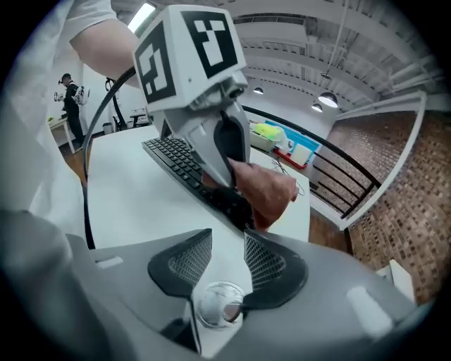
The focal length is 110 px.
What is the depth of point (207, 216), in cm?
17.5
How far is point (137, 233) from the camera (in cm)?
12.0
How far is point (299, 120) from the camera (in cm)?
367.8
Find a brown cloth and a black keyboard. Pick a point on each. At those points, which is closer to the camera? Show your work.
Brown cloth: pixel (268, 191), depth ≈ 11.8 cm
Black keyboard: pixel (173, 156), depth ≈ 26.0 cm
Compare the depths: 11.8 < 26.0
Closer: brown cloth
